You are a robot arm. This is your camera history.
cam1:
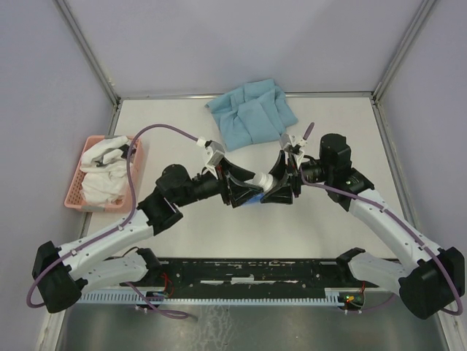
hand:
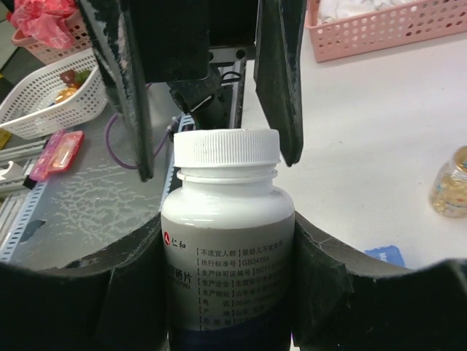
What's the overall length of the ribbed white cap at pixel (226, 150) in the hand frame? 1.4 inches.
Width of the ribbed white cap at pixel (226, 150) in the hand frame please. 0.4 inches.
